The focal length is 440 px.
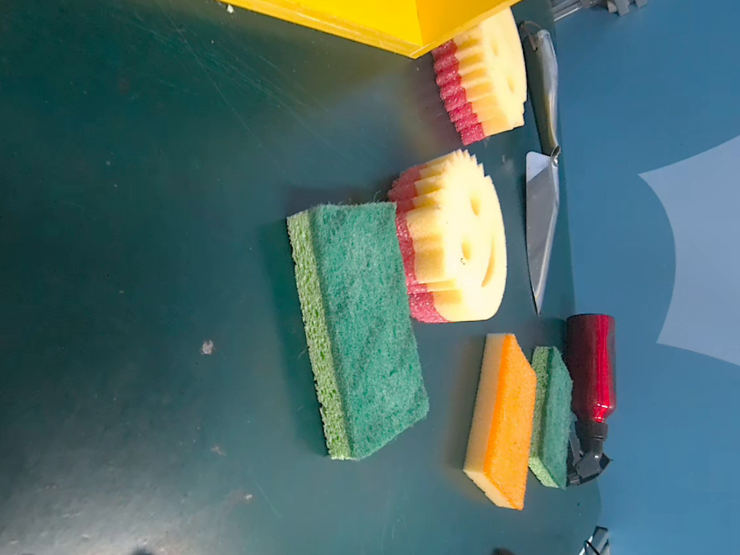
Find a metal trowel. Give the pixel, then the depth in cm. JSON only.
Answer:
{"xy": [540, 227], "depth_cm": 53.6}

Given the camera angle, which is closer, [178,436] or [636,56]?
[178,436]

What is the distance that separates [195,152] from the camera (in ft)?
0.566

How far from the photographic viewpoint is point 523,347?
0.488 meters

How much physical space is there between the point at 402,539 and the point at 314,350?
13.4cm

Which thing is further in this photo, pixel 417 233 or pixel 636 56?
pixel 636 56

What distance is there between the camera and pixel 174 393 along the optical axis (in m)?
0.149

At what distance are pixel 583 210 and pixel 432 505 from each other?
559 mm

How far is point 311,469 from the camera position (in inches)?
8.11

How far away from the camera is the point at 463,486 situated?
1.122 ft

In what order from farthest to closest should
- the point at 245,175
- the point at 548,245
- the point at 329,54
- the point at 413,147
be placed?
1. the point at 548,245
2. the point at 413,147
3. the point at 329,54
4. the point at 245,175

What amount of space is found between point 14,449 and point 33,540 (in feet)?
0.086

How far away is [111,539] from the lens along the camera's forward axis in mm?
122

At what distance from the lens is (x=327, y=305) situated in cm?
20.5

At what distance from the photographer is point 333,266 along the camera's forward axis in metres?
0.208

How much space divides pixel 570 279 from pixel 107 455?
2.166 ft

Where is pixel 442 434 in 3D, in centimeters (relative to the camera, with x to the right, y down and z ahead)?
(4.7, 10.5, 32.2)

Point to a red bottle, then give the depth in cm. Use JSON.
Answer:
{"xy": [590, 369], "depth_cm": 57.6}

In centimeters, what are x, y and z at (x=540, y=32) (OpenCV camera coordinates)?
(17.3, -24.6, 57.0)
